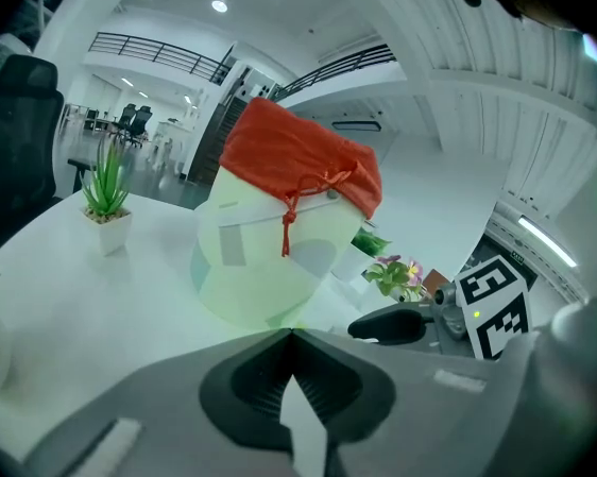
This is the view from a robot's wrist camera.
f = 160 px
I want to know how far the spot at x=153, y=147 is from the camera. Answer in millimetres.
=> 1954 millimetres
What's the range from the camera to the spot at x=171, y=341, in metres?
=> 0.096 metres
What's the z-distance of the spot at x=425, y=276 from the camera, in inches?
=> 70.9 inches
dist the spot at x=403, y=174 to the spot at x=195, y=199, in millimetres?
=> 3001 millimetres
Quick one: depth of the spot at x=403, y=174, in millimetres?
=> 2233 millimetres
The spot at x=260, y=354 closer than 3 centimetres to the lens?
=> no
